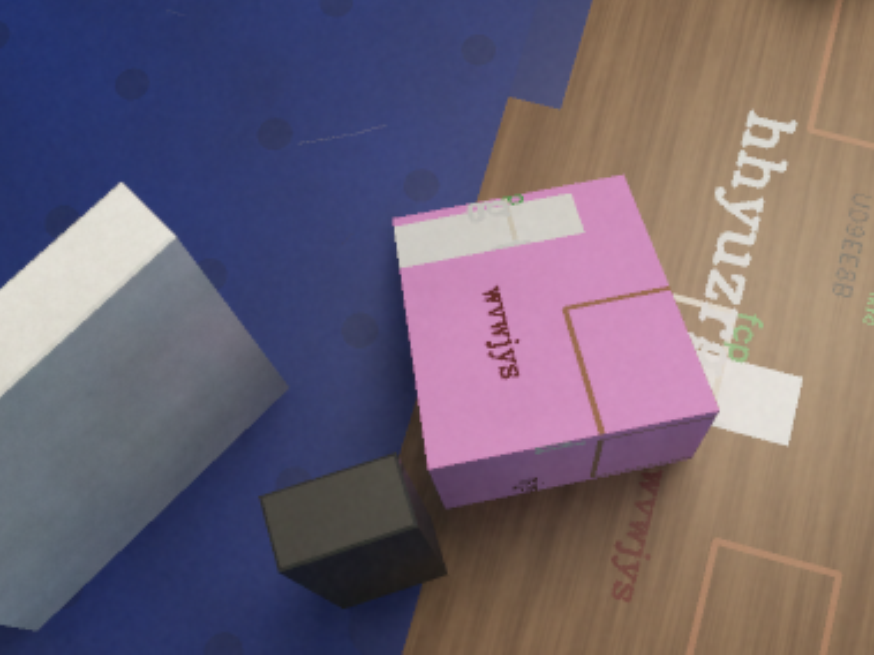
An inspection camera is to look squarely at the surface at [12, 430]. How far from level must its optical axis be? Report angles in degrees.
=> 0 degrees.
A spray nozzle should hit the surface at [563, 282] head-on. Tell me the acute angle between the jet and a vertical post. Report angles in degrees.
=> 37 degrees.
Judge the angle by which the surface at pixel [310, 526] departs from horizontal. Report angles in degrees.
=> 0 degrees.
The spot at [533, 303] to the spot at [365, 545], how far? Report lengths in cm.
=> 12 cm.
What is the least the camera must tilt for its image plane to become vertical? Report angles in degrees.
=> 74 degrees.
